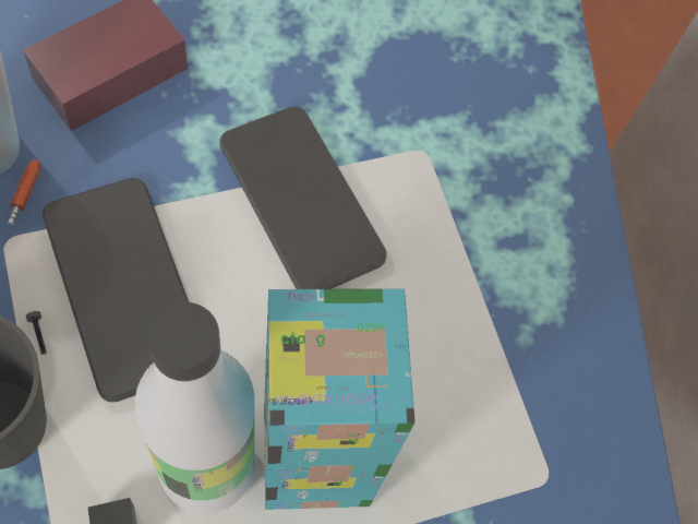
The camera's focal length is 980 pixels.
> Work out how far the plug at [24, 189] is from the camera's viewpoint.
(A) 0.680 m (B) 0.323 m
(A) 0.680 m
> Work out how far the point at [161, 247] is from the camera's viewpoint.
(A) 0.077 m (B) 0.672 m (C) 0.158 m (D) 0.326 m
(B) 0.672 m
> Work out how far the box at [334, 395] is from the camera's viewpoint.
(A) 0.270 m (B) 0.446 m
(B) 0.446 m
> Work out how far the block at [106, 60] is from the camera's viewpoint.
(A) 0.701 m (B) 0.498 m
(A) 0.701 m
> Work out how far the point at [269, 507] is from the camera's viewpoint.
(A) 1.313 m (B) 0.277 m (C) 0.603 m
(C) 0.603 m
